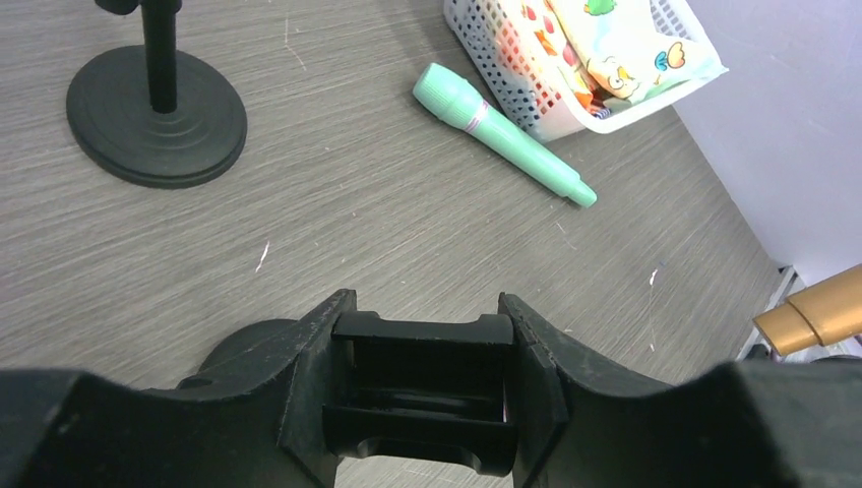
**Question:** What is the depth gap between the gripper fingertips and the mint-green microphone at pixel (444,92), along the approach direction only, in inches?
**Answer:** 11.6 in

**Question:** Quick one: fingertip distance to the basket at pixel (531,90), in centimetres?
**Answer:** 34.8 cm

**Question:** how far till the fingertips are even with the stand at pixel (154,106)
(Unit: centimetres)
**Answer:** 18.1 cm

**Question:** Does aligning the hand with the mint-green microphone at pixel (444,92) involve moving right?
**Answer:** yes

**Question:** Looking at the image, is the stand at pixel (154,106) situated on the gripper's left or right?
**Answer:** left

